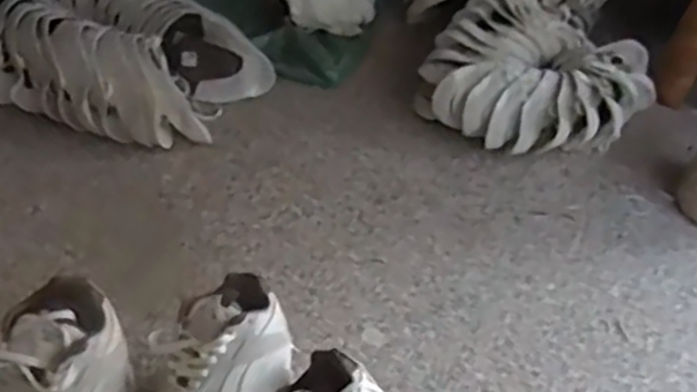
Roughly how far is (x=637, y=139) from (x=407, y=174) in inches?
22.00

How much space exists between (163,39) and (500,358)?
81.6 cm

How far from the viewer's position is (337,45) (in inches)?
66.50

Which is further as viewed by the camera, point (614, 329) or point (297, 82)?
point (297, 82)

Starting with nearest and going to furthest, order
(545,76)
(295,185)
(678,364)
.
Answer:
(678,364) → (295,185) → (545,76)

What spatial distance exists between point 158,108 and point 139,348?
0.448 metres

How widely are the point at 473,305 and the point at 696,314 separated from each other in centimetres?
38.0

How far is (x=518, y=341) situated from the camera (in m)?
1.161

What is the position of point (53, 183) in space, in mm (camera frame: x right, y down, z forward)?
(-472, -19, 1239)

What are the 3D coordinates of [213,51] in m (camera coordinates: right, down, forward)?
(-0.252, -0.269, 1.455)

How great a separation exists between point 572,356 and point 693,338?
0.739 feet

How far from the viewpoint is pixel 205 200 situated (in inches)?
49.67

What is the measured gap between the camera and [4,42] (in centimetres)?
132.2

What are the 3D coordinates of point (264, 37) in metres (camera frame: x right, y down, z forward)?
(-0.172, -0.326, 1.604)

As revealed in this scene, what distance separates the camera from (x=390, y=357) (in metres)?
1.096

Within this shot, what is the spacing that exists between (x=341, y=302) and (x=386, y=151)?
1.286 ft

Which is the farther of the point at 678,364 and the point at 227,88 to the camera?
the point at 227,88

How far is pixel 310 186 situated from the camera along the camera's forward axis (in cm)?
134.1

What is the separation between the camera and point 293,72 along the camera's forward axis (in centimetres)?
157.7

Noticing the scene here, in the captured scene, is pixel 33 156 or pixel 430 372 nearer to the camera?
pixel 430 372

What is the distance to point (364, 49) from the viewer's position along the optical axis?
1725 mm

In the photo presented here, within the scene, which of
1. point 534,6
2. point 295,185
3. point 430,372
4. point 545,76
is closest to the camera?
point 430,372

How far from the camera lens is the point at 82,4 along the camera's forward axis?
147.0 cm
